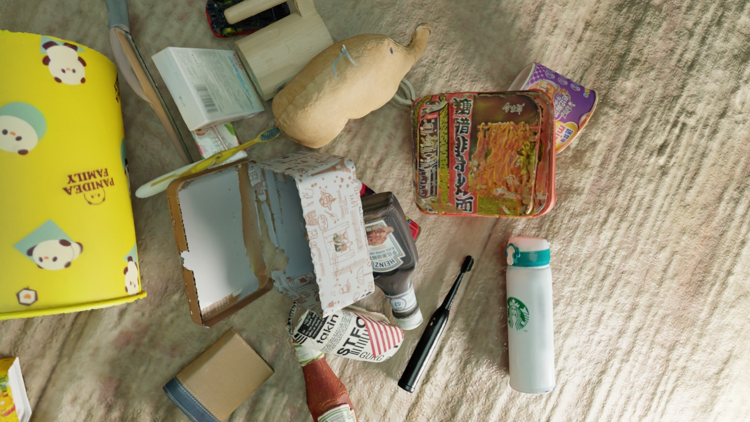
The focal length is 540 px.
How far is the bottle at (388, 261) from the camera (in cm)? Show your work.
Opposite edges: (383, 192), (406, 330)
Real span across the view ~ 18.2 cm
Apparent span = sqrt((406 - 383)**2 + (330 - 192)**2) = 140 px
Depth = focal length * real span / apparent span = 540 * 18.2 / 140 = 70.2 cm
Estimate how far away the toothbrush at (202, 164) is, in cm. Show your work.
Opposite edges: (136, 196), (278, 128)
Real span across the view ~ 18.6 cm
Apparent span = sqrt((278 - 136)**2 + (196 - 128)**2) = 157 px
Depth = focal length * real span / apparent span = 540 * 18.6 / 157 = 64.0 cm
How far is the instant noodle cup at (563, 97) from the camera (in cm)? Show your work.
Opposite edges: (522, 70), (582, 129)
Real span across the view ~ 11.9 cm
Apparent span = sqrt((582 - 522)**2 + (129 - 70)**2) = 84 px
Depth = focal length * real span / apparent span = 540 * 11.9 / 84 = 76.5 cm
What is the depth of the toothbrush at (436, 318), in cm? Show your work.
Opposite edges: (471, 256), (404, 389)
Real span across the view ~ 21.6 cm
Apparent span = sqrt((471 - 404)**2 + (389 - 256)**2) = 149 px
Depth = focal length * real span / apparent span = 540 * 21.6 / 149 = 78.3 cm
